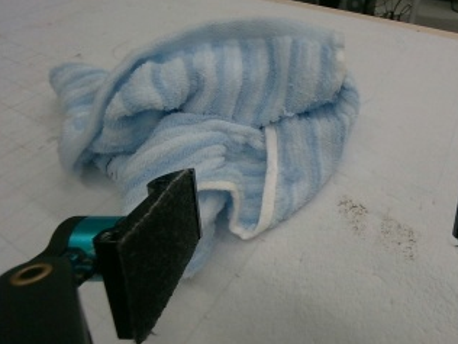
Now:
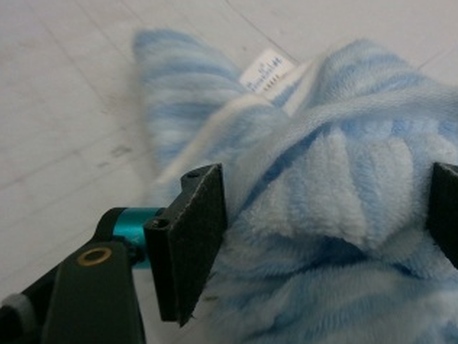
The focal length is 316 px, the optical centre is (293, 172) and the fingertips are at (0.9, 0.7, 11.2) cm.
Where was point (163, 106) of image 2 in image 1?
[74, 99]
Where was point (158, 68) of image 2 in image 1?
[67, 81]
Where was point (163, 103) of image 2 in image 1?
[73, 97]
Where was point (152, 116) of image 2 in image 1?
[69, 107]
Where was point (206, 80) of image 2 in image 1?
[94, 76]
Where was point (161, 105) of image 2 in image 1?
[73, 98]
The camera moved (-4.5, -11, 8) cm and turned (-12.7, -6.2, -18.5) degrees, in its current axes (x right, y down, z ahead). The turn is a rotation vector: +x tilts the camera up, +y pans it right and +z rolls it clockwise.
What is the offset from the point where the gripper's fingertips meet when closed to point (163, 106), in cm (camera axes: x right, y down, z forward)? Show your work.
Match in image 1: (74, 99)
Lens distortion: small
With the camera's turn undone = (74, 99) rotated by (12.7, 6.2, 18.5) degrees = (148, -37)
Parallax in y = -37 - 106 = -143 px
Pixels from centre = -37 - 172 = -209 px
Depth = (focal length · move down - pixels from centre · move ahead) / parallax = (316 · (-11) - (-209) · 8) / (-143) = (-3476 - (-1672)) / (-143) = -1804 / (-143) = 12.6 cm
Right of the camera = (x - centre x) · depth / focal length = (163 - 293) · 12.6 / 316 = -5.2 cm
Down from the camera = (y - centre y) · depth / focal length = (106 - 172) · 12.6 / 316 = -2.6 cm
Offset = (right, down, depth) - fingertips = (-5.2, -2.6, 12.6) - (0.9, 0.7, 11.2) = (-6.1, -3.3, 1.4) cm
Between the fingers? no
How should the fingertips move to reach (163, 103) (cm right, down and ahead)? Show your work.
Match in image 1: (73, 97)
Lens distortion: small
With the camera's turn undone = (73, 97) rotated by (12.7, 6.2, 18.5) degrees = (147, -39)
Parallax in y = -39 - 103 = -142 px
Pixels from centre = -39 - 172 = -211 px
Depth = (focal length · move down - pixels from centre · move ahead) / parallax = (316 · (-11) - (-211) · 8) / (-142) = (-3476 - (-1688)) / (-142) = -1788 / (-142) = 12.6 cm
Right of the camera = (x - centre x) · depth / focal length = (163 - 293) · 12.6 / 316 = -5.2 cm
Down from the camera = (y - centre y) · depth / focal length = (103 - 172) · 12.6 / 316 = -2.8 cm
Offset = (right, down, depth) - fingertips = (-5.2, -2.8, 12.6) - (0.9, 0.7, 11.2) = (-6.1, -3.5, 1.4) cm
Between the fingers? no
